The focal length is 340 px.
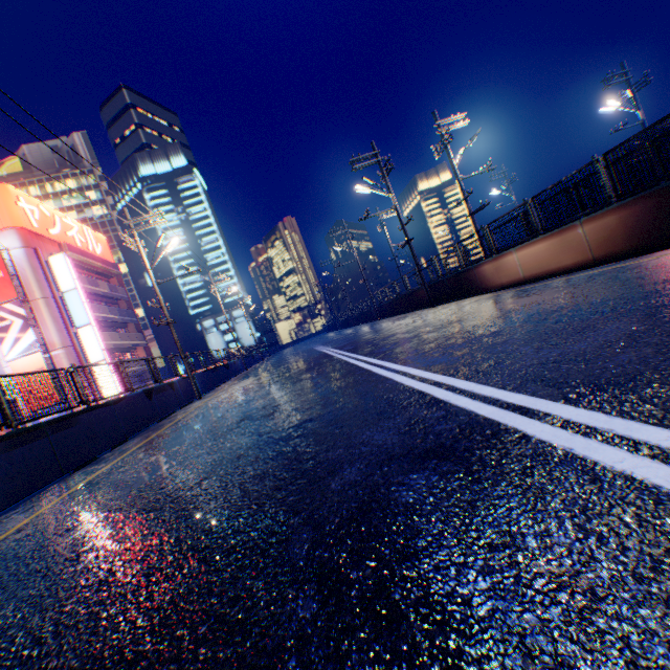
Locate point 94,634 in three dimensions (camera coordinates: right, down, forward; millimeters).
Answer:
(-1217, 1519, 1696)

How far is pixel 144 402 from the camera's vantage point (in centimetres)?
1229

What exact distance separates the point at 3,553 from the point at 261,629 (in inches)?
166

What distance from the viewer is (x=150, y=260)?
79.9 m

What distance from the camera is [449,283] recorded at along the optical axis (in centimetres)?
1712

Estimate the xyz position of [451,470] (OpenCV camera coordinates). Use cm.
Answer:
(68, 79, 195)

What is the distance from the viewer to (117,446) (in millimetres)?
9609

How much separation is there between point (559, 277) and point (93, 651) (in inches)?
457

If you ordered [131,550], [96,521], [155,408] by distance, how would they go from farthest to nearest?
1. [155,408]
2. [96,521]
3. [131,550]

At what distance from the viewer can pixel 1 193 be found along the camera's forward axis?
28.1m

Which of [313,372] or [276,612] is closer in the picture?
[276,612]

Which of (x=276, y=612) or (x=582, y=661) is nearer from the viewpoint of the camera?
(x=582, y=661)

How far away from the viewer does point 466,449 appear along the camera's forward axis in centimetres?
212

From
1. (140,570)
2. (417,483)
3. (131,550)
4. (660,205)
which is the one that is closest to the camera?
(417,483)

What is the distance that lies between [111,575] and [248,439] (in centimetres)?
236

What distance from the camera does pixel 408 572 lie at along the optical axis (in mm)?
1344

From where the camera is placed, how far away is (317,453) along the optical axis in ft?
9.96

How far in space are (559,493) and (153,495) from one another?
385cm

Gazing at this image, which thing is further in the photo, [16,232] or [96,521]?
[16,232]

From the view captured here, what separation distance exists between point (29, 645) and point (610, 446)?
10.5 ft

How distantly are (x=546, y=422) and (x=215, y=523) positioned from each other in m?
2.36

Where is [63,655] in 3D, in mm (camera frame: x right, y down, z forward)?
(-1321, 1560, 1629)

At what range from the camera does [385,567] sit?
141 centimetres
